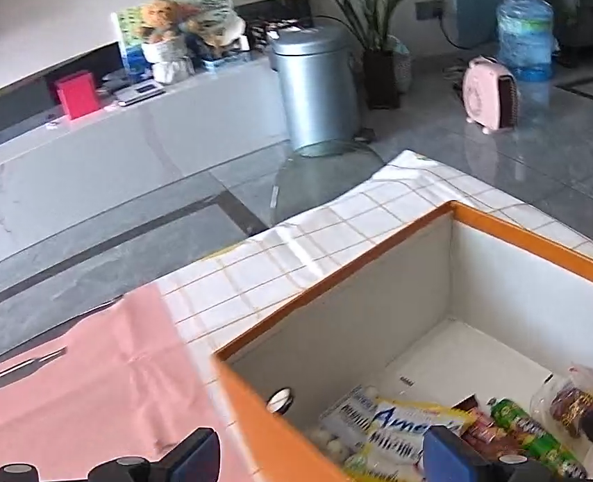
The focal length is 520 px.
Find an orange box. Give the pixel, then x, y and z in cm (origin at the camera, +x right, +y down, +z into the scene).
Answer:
(557, 253), at (17.2, 0.4, 31.4)

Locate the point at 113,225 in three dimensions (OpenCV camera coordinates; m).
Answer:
(-0.576, -0.060, 1.568)

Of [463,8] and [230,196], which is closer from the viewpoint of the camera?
[230,196]

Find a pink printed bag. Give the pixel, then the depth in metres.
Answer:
(76, 398), 0.415 metres

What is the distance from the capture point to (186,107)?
1.648 metres

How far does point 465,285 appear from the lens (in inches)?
15.72

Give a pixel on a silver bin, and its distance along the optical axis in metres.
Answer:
(316, 86), 1.602 metres

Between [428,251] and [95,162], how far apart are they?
1.434 m

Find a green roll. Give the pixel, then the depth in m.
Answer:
[533,437], 0.294 m

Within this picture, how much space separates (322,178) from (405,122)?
0.500m

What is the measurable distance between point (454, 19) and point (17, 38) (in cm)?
189.8

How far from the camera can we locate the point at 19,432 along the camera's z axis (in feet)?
1.273

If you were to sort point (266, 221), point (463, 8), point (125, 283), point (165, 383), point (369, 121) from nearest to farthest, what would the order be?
1. point (165, 383)
2. point (125, 283)
3. point (266, 221)
4. point (369, 121)
5. point (463, 8)

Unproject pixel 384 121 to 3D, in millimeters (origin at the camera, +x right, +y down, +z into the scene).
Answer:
(327, -460, 1917)

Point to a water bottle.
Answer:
[523, 32]

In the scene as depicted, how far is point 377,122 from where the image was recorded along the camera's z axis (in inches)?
75.14

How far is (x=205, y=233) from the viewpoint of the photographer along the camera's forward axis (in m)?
1.437

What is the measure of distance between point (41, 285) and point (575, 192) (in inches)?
61.77

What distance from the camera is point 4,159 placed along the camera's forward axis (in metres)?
1.453

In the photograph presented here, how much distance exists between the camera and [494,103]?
165.4 centimetres

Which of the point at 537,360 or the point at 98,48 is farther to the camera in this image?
the point at 98,48

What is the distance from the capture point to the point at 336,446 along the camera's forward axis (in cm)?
32.6

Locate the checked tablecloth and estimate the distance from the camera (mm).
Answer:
(319, 246), 545 mm
